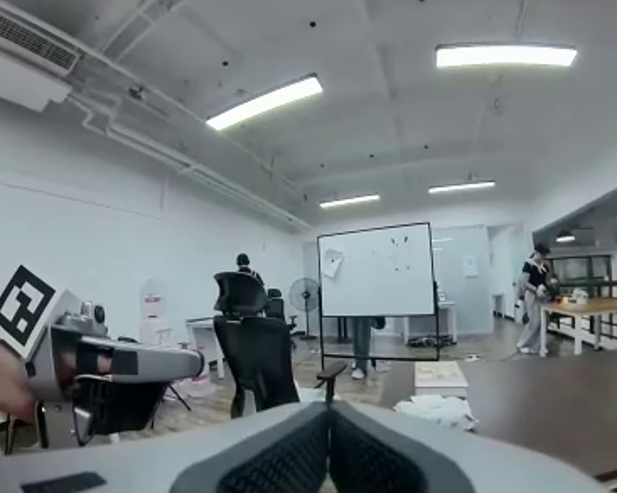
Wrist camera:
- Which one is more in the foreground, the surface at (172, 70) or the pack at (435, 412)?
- the pack at (435, 412)
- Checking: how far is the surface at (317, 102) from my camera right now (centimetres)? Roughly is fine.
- 348 centimetres
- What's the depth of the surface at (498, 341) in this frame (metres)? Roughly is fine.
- 3.57 metres
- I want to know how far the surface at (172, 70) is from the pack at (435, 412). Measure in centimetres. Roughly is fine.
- 379 centimetres
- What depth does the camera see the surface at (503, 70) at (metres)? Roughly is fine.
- 2.44 metres
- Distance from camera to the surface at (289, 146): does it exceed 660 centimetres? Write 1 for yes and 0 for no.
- 0
